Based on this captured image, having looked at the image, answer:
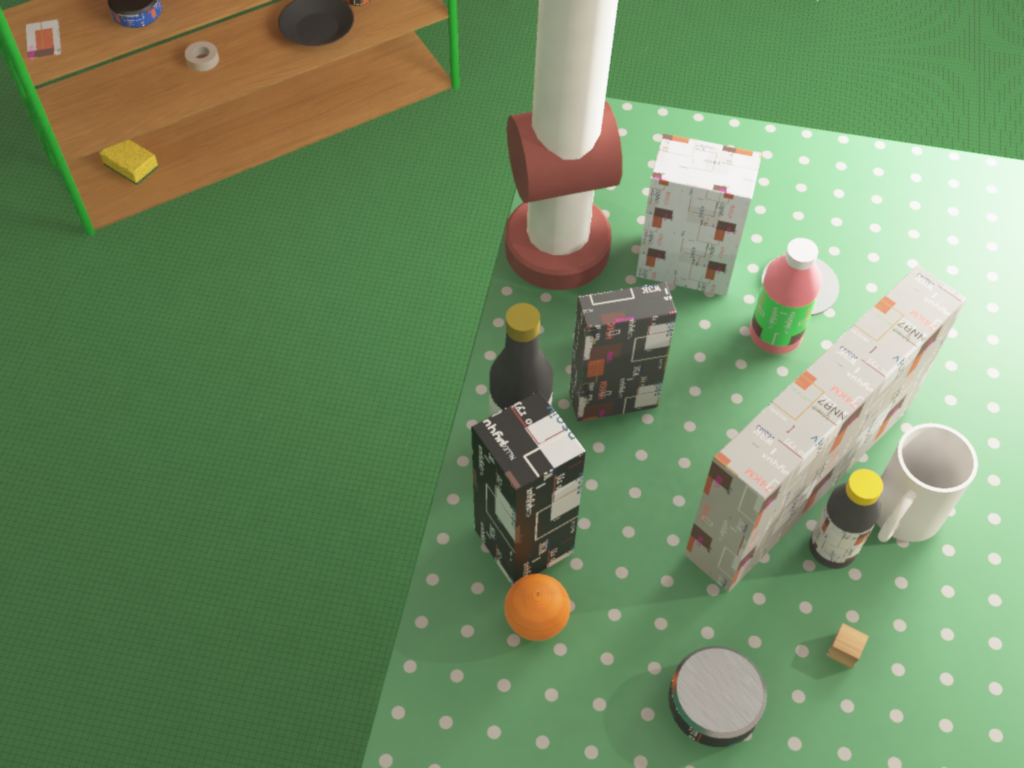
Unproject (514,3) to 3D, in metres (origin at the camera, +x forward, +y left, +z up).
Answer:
(2.717, -0.005, 0.830)

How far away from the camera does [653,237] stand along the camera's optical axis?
4.403ft

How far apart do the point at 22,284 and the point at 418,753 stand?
152.2cm

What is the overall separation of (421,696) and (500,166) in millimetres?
1501

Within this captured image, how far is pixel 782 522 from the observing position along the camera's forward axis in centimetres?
117.5

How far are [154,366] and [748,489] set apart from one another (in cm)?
142.2

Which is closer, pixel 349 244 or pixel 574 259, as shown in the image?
pixel 574 259

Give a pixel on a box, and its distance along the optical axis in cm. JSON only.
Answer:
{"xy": [696, 213], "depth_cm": 129.3}

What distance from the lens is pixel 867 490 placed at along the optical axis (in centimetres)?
111.3

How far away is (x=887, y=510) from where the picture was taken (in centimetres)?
121.1

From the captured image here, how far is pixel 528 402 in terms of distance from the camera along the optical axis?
42.41 inches

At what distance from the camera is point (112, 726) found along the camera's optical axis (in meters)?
1.848

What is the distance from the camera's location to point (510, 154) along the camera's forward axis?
1.314 metres

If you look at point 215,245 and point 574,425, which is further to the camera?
point 215,245

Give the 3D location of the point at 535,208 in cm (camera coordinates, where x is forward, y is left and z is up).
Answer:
(133.3, -2.5, 18.8)

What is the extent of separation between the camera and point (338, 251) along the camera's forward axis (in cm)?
233.9

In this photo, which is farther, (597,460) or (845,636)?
(597,460)

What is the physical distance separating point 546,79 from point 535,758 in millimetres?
620
